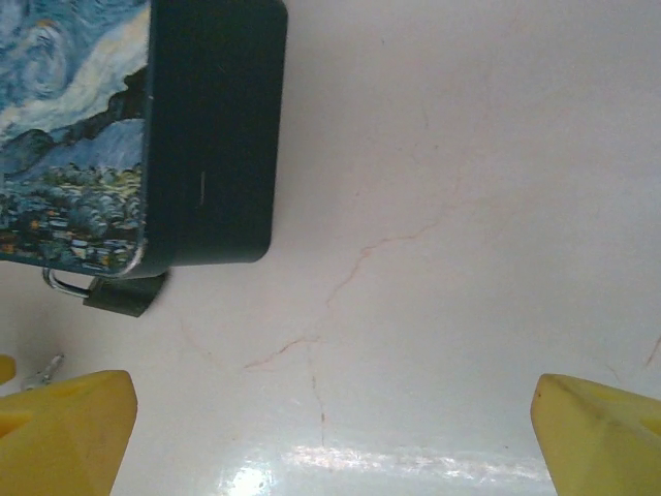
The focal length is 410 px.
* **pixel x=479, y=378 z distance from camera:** 15.1 cm
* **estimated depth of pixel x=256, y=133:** 16.8 cm
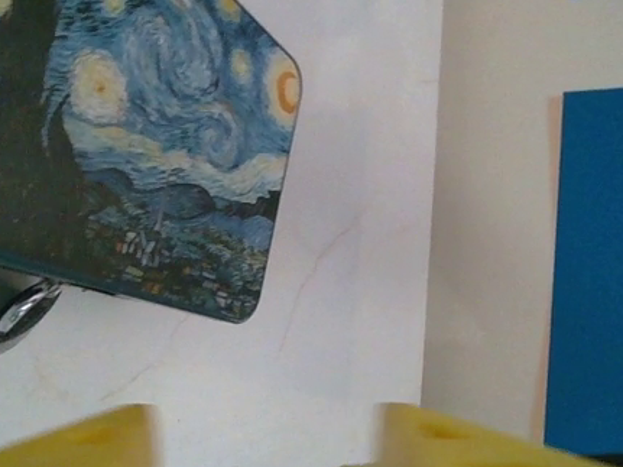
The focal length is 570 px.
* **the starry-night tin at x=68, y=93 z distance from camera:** 16.5 cm
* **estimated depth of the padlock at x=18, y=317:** 19.1 cm
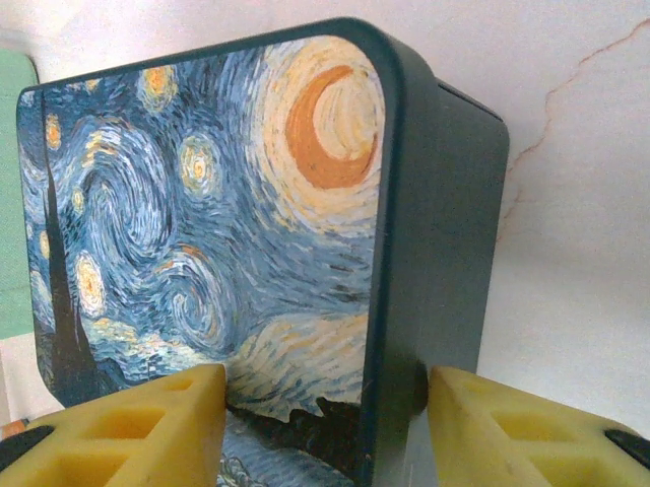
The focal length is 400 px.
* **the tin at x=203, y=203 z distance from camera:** 9.4 cm
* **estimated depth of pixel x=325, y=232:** 7.4 cm
